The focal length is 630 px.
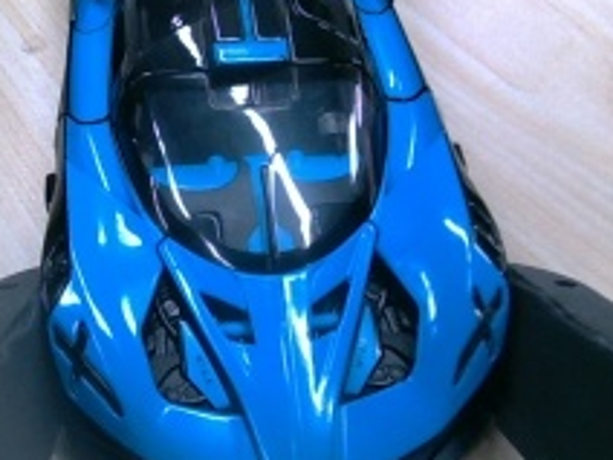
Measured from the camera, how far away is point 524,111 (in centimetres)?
14.5

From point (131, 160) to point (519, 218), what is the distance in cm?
7.6

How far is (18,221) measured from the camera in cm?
11.6

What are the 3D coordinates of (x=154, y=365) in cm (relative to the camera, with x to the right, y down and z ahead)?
(-2.1, 1.8, 8.2)

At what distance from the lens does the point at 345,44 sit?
0.106 m

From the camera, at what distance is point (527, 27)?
161 mm

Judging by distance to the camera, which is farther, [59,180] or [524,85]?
[524,85]

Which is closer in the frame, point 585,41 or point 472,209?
point 472,209

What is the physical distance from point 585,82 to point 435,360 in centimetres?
9.3

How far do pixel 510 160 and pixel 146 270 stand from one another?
83mm

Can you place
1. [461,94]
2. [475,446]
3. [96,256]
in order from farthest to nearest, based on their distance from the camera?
[461,94] > [475,446] > [96,256]

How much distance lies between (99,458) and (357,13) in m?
0.087

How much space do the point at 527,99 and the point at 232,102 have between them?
0.077 m

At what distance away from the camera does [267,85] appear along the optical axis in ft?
0.326

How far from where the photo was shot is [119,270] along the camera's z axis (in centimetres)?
8.4

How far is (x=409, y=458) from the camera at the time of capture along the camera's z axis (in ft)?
0.278

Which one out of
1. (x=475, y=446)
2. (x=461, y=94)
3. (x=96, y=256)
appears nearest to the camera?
(x=96, y=256)

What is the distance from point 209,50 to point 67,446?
6.5 centimetres

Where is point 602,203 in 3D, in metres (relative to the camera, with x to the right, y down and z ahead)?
(0.057, -0.005, 0.133)

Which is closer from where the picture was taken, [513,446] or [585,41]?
[513,446]

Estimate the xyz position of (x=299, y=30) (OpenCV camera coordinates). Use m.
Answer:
(-0.002, -0.032, 0.103)

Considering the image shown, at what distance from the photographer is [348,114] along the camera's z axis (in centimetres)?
10.2

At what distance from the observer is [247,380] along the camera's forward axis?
8.3 cm
